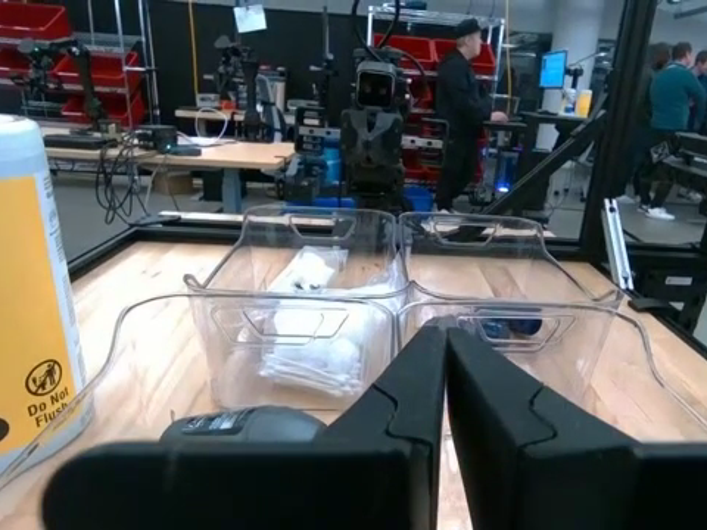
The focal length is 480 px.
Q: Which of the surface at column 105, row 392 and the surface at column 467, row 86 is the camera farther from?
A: The surface at column 467, row 86.
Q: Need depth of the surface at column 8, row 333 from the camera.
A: 299 millimetres.
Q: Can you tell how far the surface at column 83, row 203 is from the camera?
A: 3674 millimetres.
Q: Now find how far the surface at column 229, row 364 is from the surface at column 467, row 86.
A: 4160 millimetres.
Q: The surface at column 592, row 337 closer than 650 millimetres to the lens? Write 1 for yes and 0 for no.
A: 1
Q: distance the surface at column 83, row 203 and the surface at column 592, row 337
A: 3987 millimetres.
